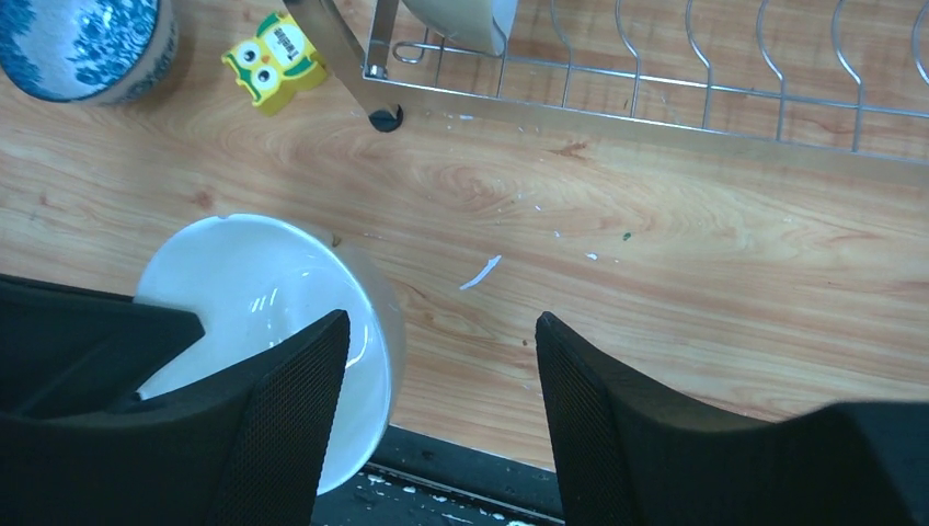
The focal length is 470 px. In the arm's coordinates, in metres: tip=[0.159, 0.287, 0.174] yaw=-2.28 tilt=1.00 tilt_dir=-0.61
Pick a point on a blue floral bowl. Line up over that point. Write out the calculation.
Blue floral bowl: at (88, 49)
Where the gripper would land: (489, 321)
Error right in the image: about -0.292 m
Error up in the image: about 0.196 m
Image right, in the arm's axes = (cos(yaw), sin(yaw)) = (cos(-2.28), sin(-2.28)) = (-0.651, -0.759)
Image up, in the arm's axes = (-sin(yaw), cos(yaw)) = (0.759, -0.651)
Move = error right * image right + error up * image up = -0.292 * (-0.651, -0.759) + 0.196 * (0.759, -0.651) = (0.339, 0.094) m
Target = tip + move = (0.159, 0.287) + (0.339, 0.094) = (0.498, 0.381) m
Length of the move = sqrt(0.339^2 + 0.094^2) = 0.352 m
Already lined up (within 0.02 m)? 0.352 >= 0.02, so no
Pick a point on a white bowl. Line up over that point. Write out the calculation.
White bowl: at (250, 271)
Where the gripper would land: (489, 321)
Error right in the image: about -0.097 m
Error up in the image: about 0.022 m
Image right, in the arm's axes = (cos(yaw), sin(yaw)) = (cos(-2.28), sin(-2.28)) = (-0.651, -0.759)
Image up, in the arm's axes = (-sin(yaw), cos(yaw)) = (0.759, -0.651)
Move = error right * image right + error up * image up = -0.097 * (-0.651, -0.759) + 0.022 * (0.759, -0.651) = (0.080, 0.059) m
Target = tip + move = (0.159, 0.287) + (0.080, 0.059) = (0.239, 0.346) m
Length of the move = sqrt(0.080^2 + 0.059^2) = 0.099 m
Already lined up (within 0.02 m)? 0.099 >= 0.02, so no
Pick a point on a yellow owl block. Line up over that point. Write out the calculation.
Yellow owl block: at (275, 63)
Where the gripper would land: (489, 321)
Error right in the image: about -0.144 m
Error up in the image: about 0.176 m
Image right, in the arm's axes = (cos(yaw), sin(yaw)) = (cos(-2.28), sin(-2.28)) = (-0.651, -0.759)
Image up, in the arm's axes = (-sin(yaw), cos(yaw)) = (0.759, -0.651)
Move = error right * image right + error up * image up = -0.144 * (-0.651, -0.759) + 0.176 * (0.759, -0.651) = (0.227, -0.005) m
Target = tip + move = (0.159, 0.287) + (0.227, -0.005) = (0.386, 0.282) m
Length of the move = sqrt(0.227^2 + (-0.005)^2) = 0.227 m
Already lined up (within 0.02 m)? 0.227 >= 0.02, so no
